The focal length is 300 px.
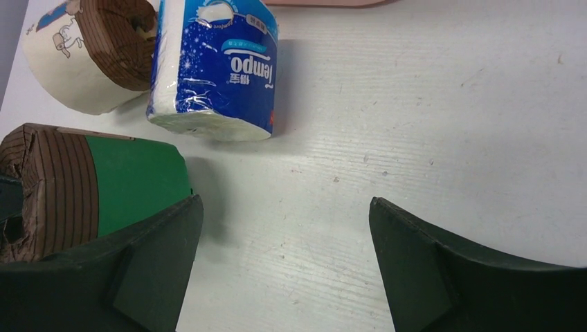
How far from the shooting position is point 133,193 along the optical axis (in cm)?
22.8

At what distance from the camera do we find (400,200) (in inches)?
9.92

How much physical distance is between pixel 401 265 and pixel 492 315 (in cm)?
4.7

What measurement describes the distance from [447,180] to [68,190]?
0.276 metres

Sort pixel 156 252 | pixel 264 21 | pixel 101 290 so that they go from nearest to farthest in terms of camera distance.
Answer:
pixel 101 290 < pixel 156 252 < pixel 264 21

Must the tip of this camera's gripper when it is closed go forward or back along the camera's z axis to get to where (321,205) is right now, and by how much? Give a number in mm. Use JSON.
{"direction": "forward", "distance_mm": 129}

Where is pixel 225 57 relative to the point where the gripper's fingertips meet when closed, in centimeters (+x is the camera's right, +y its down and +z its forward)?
(-4.8, -10.1, 8.0)

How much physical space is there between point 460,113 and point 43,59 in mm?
408

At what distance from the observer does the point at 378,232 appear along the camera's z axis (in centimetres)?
13.4

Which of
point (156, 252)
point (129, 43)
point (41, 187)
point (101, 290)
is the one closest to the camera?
point (101, 290)

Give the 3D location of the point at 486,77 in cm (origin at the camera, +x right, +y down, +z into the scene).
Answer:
(15.7, -7.1, 23.9)

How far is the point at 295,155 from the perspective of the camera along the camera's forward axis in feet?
0.966

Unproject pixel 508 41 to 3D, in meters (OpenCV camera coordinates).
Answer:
(0.173, -0.099, 0.237)

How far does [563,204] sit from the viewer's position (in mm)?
210

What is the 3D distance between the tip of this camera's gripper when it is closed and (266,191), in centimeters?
15.4

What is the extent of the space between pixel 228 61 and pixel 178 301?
174 millimetres

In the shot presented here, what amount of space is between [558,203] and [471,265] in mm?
208

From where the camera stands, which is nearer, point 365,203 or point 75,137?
point 75,137

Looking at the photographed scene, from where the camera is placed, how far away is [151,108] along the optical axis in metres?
0.243

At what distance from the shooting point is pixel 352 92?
28.1 centimetres

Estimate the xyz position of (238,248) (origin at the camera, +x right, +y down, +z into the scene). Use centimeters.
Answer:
(-5.4, 8.5, 30.6)

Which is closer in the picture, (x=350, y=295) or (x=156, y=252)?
(x=156, y=252)

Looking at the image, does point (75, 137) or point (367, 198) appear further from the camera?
point (367, 198)

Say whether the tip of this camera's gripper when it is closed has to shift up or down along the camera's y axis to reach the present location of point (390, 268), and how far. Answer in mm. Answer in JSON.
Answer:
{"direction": "down", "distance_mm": 23}

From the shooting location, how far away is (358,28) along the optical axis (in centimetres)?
28.7

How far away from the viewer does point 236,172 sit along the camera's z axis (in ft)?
1.046

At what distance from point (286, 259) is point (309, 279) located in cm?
2.9
